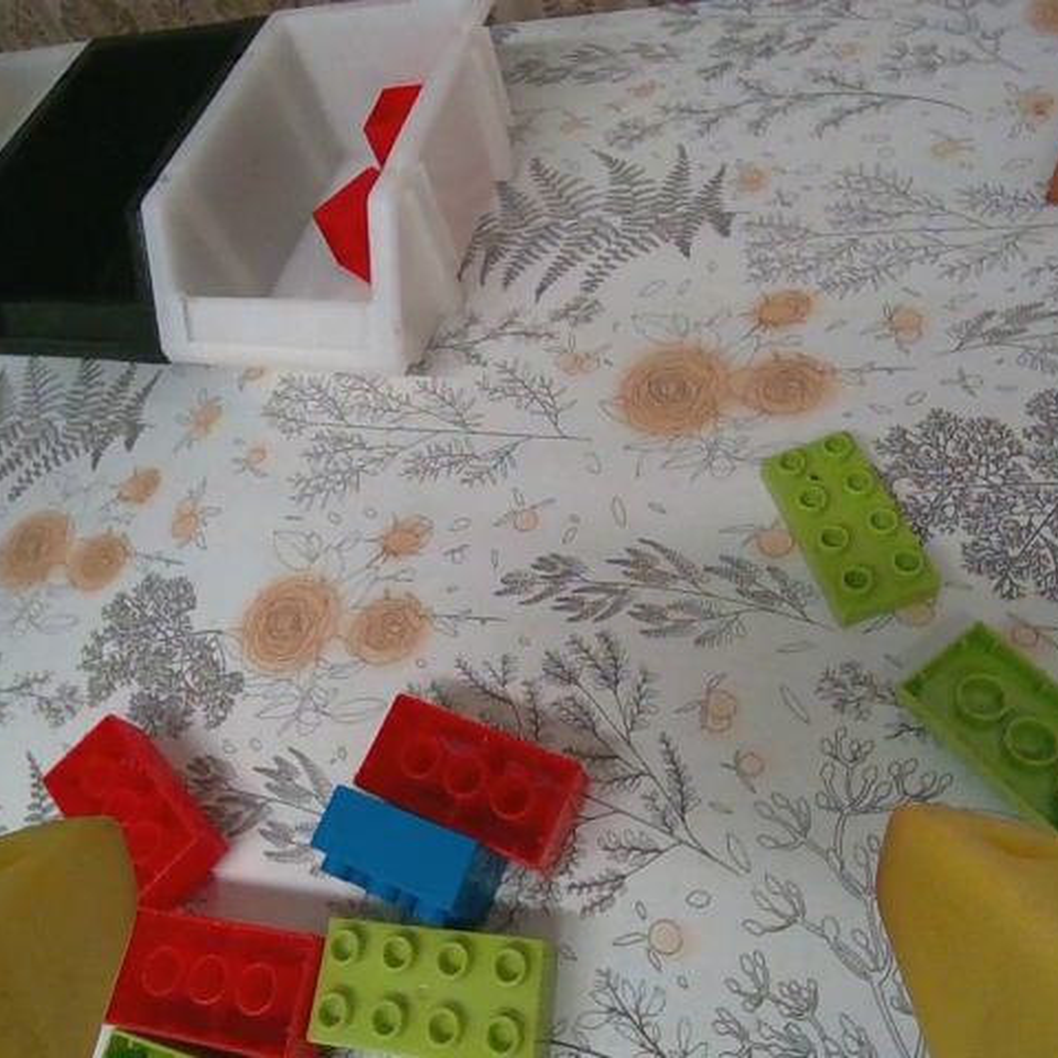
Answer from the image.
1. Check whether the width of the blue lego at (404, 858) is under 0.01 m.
nope
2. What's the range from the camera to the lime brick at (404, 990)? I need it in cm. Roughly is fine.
23 cm
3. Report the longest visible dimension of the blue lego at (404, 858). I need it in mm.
55 mm
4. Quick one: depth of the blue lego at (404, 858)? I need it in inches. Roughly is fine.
9 in
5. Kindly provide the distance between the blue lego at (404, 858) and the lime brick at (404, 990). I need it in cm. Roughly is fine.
3 cm
